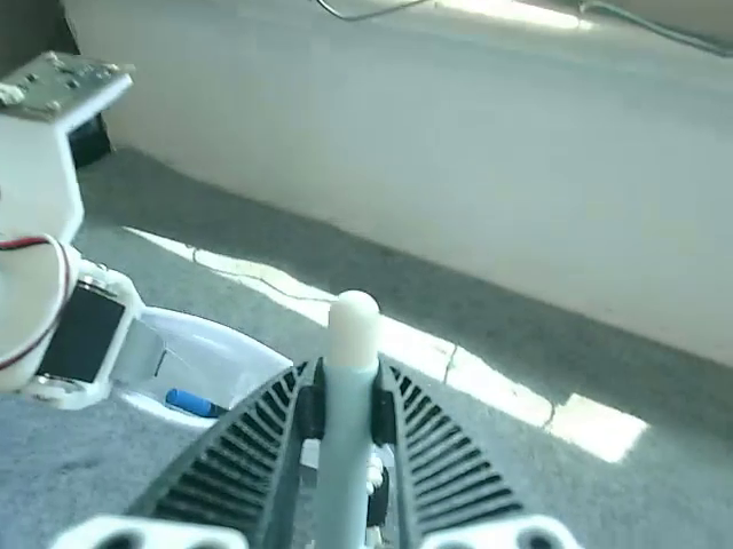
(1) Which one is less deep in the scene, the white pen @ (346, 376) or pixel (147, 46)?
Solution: the white pen @ (346, 376)
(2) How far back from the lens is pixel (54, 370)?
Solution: 172 mm
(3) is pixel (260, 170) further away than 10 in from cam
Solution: yes
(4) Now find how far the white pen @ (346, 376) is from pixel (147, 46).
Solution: 623 mm
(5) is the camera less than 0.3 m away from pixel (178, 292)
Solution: no
